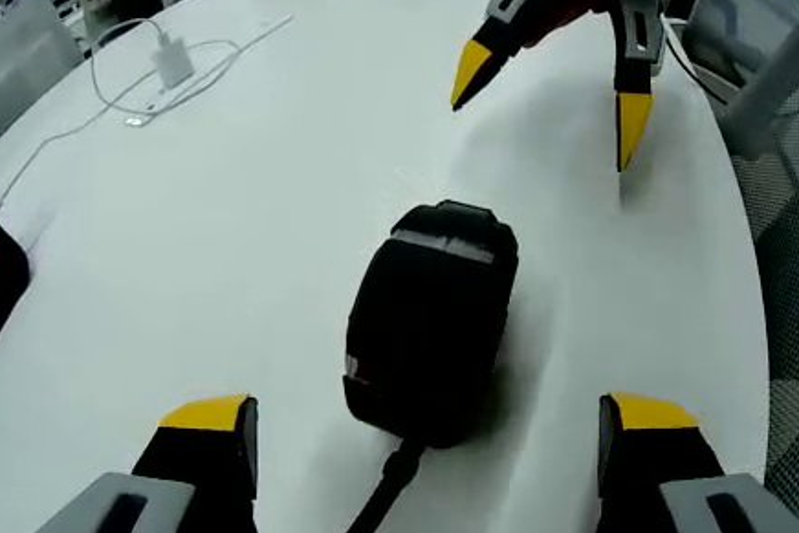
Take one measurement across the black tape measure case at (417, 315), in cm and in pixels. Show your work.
Physical size ≈ 4.2 cm
Edges: (357, 297), (499, 340)
Size in pixels = √((499 − 357)² + (340 − 297)²) = 148 px
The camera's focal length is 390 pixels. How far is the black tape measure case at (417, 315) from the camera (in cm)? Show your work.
Distance = focal length × physical size / size in pixels = 390 × 4.2 / 148 = 11.1 cm
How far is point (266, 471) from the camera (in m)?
0.138
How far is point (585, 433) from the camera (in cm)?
15.3
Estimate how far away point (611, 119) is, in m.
0.313
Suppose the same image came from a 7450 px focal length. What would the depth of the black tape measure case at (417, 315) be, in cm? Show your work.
Distance = focal length × physical size / size in pixels = 7450 × 4.2 / 148 = 211.4 cm
